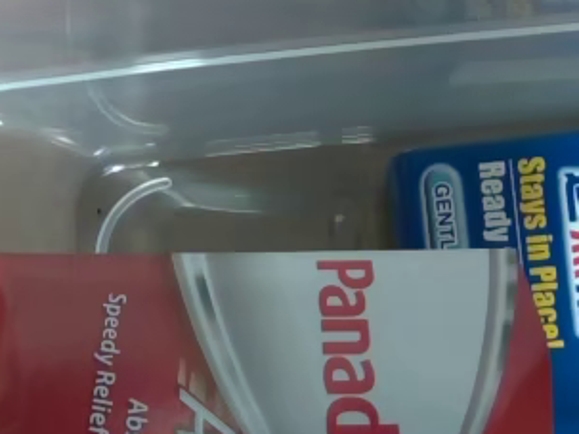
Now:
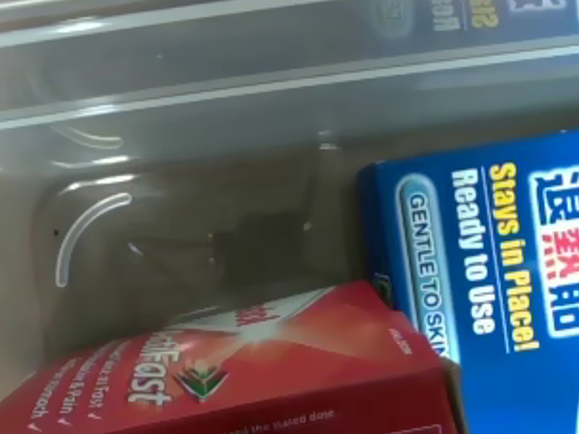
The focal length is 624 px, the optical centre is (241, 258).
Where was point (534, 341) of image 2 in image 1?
[558, 339]
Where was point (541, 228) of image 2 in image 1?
[570, 224]
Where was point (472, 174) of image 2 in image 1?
[500, 167]
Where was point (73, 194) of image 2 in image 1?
[116, 175]
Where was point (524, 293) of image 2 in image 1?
[550, 289]
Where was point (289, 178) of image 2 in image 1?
[322, 173]
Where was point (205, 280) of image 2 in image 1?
hidden
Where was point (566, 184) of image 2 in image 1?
out of view
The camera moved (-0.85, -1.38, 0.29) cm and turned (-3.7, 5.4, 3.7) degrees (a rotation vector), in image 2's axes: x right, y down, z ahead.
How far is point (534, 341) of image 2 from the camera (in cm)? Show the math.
In image 1: (558, 339)
Lens distortion: small
With the camera's turn undone = (558, 339) rotated by (3.7, -5.4, -3.7) degrees = (489, 278)
Disparity in y = 278 - 341 = -63 px
Pixels from centre = 278 - 258 = 20 px
Depth = (focal length * move down - pixels from centre * move ahead) / disparity = (624 * (-1.38) - 20 * 0.29) / (-63) = (-861.12 - 5.8) / (-63) = -866.92 / (-63) = 13.8 cm
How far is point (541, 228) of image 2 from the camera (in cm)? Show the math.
In image 1: (570, 224)
Lens distortion: small
With the camera's turn undone = (570, 224) rotated by (3.7, -5.4, -3.7) degrees = (496, 167)
Disparity in y = 167 - 228 = -61 px
Pixels from centre = 167 - 258 = -91 px
Depth = (focal length * move down - pixels from centre * move ahead) / disparity = (624 * (-1.38) - (-91) * 0.29) / (-61) = (-861.12 - (-26.39)) / (-61) = -834.73 / (-61) = 13.7 cm
